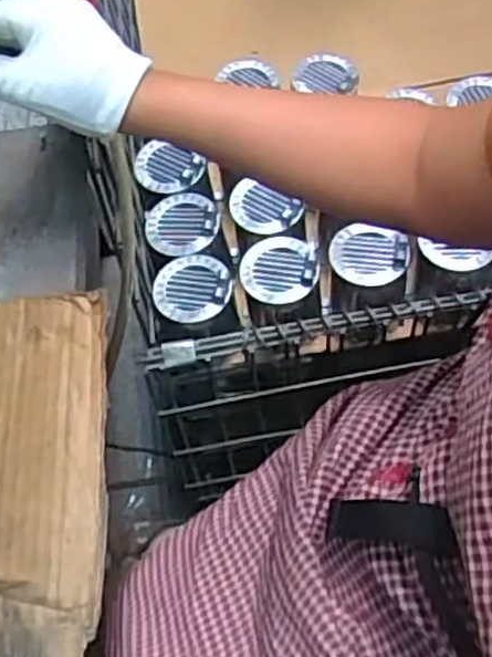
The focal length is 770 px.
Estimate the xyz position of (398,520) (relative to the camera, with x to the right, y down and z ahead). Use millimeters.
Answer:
(89, 111, 460)

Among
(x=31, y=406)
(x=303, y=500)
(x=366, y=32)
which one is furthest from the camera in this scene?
(x=366, y=32)

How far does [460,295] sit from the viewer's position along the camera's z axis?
2.737 feet

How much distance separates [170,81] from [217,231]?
15.72 inches

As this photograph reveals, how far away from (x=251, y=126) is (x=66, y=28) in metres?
0.129

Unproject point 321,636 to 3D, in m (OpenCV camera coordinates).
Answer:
(0.045, 0.182, 0.475)

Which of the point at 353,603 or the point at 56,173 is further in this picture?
the point at 56,173

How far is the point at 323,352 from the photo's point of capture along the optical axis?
0.901 metres

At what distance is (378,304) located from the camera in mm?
836

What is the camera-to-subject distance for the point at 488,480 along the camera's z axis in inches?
13.23

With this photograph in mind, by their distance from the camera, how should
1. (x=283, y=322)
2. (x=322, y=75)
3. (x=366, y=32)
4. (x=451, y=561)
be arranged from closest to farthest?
(x=451, y=561)
(x=283, y=322)
(x=322, y=75)
(x=366, y=32)

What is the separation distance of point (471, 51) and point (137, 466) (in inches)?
33.12

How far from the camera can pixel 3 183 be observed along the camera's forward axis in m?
0.578

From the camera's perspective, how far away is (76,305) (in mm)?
513

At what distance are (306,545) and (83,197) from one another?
0.955 feet

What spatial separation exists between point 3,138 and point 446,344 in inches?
21.29

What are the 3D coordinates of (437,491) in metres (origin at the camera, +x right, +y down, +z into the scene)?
(0.110, 0.093, 0.452)

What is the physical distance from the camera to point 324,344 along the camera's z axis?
35.32 inches

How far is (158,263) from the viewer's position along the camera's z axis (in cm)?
88.4

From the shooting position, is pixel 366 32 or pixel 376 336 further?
pixel 366 32

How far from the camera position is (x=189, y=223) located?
886 mm

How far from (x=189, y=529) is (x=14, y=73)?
383 mm
